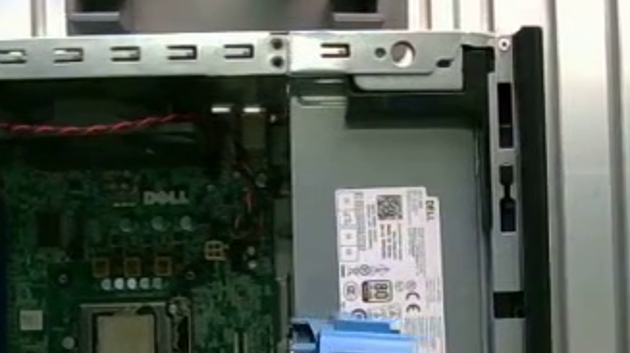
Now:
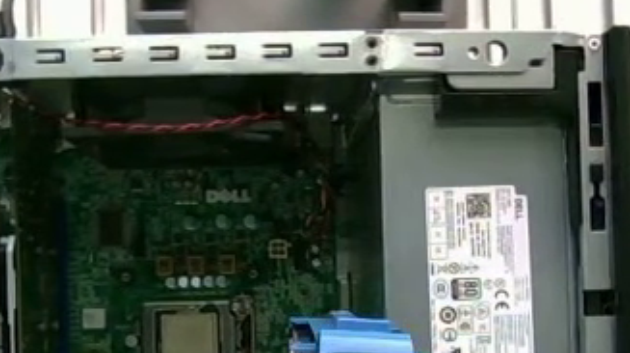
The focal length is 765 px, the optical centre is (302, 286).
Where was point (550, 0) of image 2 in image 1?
[492, 0]
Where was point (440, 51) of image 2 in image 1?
[346, 52]
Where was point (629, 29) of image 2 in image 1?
[539, 30]
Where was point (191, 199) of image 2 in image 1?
[129, 201]
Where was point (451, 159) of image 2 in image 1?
[362, 160]
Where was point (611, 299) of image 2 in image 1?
[521, 302]
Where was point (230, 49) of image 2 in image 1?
[134, 50]
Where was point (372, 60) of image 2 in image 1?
[278, 61]
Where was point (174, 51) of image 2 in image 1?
[78, 52]
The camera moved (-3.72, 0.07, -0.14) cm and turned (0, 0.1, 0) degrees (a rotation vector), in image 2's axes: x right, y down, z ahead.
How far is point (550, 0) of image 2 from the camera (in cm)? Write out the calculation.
Match in image 1: (492, 0)
Lens distortion: small
Without the rotation = (492, 0) rotated by (0, -0.1, 0) degrees = (491, 0)
Shift in x = 491 - 550 = -59 px
Pixels from centre = 491 - 302 = 189 px
Depth = (focal length * move right - pixels from centre * move ahead) / shift = (765 * (-3.72) - 189 * (-0.14)) / (-59) = (-2845.8 - (-26.46)) / (-59) = -2819.34 / (-59) = 47.8 cm
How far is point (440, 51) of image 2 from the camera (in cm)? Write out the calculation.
Match in image 1: (346, 52)
Lens distortion: small
Without the rotation = (346, 52) rotated by (0, -0.1, 0) degrees = (345, 52)
Shift in x = 345 - 440 = -95 px
Pixels from centre = 345 - 302 = 43 px
Depth = (focal length * move right - pixels from centre * move ahead) / shift = (765 * (-3.72) - 43 * (-0.14)) / (-95) = (-2845.8 - (-6.02)) / (-95) = -2839.78 / (-95) = 29.9 cm
